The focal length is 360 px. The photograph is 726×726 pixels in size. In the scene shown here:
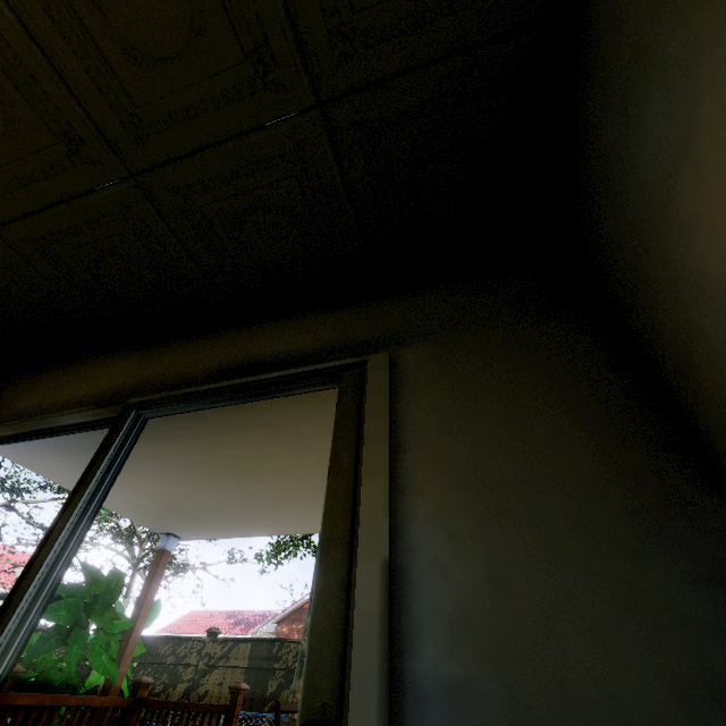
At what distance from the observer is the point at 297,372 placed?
1.75m

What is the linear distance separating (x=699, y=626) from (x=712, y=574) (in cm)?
13

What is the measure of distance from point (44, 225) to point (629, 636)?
299 cm

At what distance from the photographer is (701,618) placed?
0.81m

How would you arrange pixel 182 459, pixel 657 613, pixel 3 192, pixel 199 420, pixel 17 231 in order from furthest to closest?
pixel 182 459
pixel 199 420
pixel 17 231
pixel 3 192
pixel 657 613

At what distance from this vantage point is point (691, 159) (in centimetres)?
86

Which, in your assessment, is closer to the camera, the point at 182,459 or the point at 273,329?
the point at 273,329

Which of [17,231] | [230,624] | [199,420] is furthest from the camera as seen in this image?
[230,624]

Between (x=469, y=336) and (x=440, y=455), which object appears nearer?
(x=440, y=455)

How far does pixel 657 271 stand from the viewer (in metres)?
1.08

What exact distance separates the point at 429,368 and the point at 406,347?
18 cm

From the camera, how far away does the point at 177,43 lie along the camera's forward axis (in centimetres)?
142

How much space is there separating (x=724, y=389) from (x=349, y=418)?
1128 mm

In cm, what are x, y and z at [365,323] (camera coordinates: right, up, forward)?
(1, 20, 189)

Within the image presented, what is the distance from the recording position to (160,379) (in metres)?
2.12

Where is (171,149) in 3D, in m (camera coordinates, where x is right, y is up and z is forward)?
(-0.89, 1.00, 1.70)

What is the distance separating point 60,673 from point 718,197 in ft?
20.1

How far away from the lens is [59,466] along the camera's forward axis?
353 centimetres

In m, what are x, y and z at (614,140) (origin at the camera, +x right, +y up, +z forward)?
(0.82, 0.73, 1.19)

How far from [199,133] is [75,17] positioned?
1.69 ft

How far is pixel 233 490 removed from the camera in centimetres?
373

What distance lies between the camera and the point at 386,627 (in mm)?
953

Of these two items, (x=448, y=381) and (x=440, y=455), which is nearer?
(x=440, y=455)
